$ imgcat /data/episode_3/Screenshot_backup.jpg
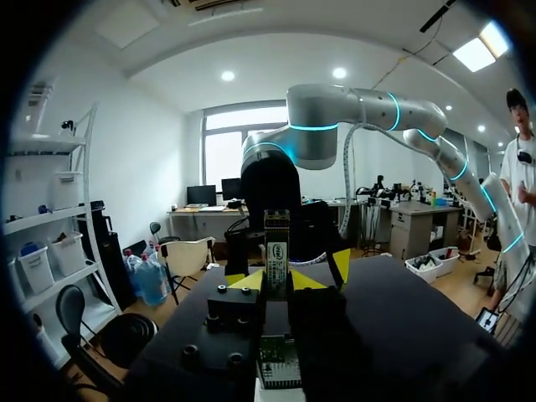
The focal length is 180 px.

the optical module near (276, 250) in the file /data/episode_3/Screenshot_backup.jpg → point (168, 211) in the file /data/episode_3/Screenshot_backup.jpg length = 295 cm
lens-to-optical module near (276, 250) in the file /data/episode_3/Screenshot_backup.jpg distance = 12 cm
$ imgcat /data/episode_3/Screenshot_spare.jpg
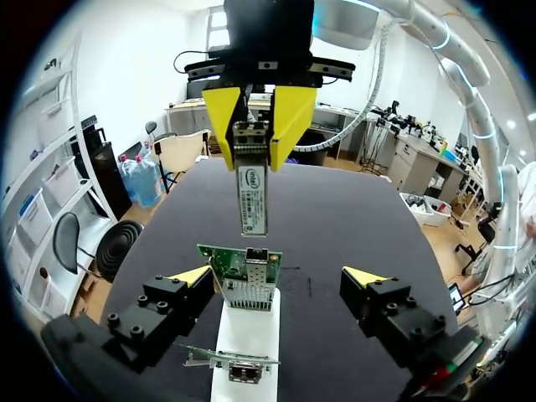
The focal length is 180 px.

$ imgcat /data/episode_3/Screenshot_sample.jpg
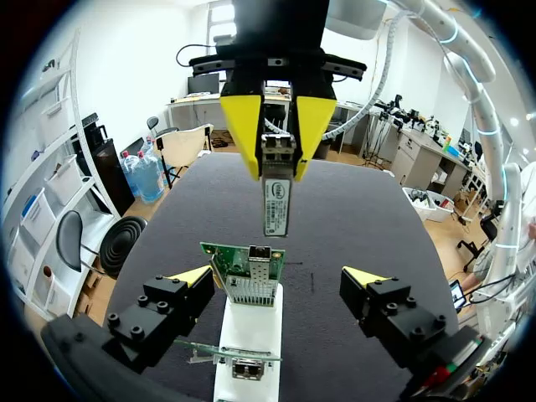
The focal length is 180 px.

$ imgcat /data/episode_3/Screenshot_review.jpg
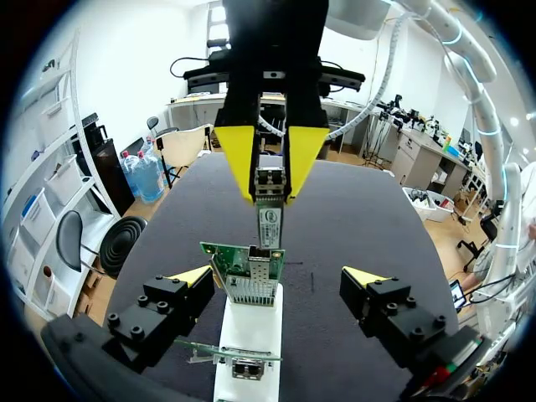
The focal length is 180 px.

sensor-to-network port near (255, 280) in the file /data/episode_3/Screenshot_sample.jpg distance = 15 cm
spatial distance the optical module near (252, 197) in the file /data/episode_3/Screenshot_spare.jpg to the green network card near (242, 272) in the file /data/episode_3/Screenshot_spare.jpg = 7 cm
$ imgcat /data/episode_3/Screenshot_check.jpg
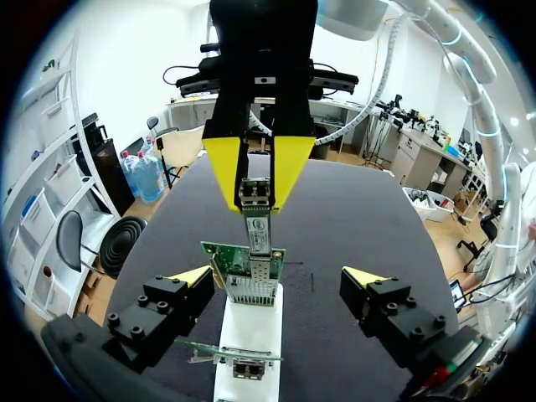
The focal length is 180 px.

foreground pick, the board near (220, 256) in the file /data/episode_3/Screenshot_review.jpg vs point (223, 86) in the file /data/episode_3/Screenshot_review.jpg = the board near (220, 256) in the file /data/episode_3/Screenshot_review.jpg
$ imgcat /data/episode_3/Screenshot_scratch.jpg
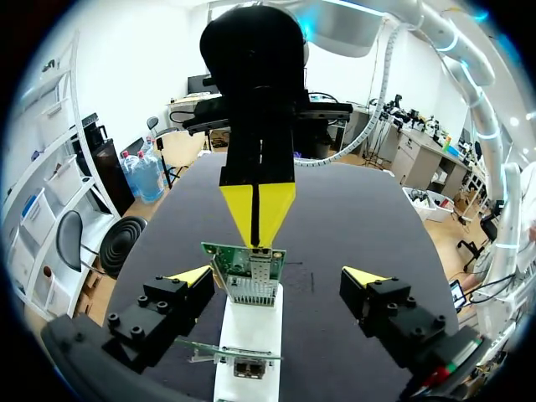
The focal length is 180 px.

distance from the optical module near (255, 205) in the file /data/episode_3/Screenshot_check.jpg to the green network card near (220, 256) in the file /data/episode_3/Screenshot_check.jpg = 6 cm
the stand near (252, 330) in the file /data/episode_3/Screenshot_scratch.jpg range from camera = 18 cm
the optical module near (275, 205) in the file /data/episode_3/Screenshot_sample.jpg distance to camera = 13 cm
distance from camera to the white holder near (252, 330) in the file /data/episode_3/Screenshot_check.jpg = 18 cm
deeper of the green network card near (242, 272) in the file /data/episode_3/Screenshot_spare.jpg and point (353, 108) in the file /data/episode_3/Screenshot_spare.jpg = point (353, 108) in the file /data/episode_3/Screenshot_spare.jpg
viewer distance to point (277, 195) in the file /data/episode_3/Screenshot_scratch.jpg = 11 cm
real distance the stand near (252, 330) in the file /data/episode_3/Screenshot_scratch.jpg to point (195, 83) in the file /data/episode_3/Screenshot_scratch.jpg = 330 cm
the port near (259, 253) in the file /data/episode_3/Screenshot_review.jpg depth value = 13 cm
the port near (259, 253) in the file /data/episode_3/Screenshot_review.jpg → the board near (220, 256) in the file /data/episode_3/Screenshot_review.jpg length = 3 cm
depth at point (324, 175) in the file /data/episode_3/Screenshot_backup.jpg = 285 cm
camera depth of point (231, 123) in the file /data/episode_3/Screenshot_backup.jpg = 297 cm
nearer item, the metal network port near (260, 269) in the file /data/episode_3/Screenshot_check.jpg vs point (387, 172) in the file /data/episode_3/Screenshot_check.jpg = the metal network port near (260, 269) in the file /data/episode_3/Screenshot_check.jpg
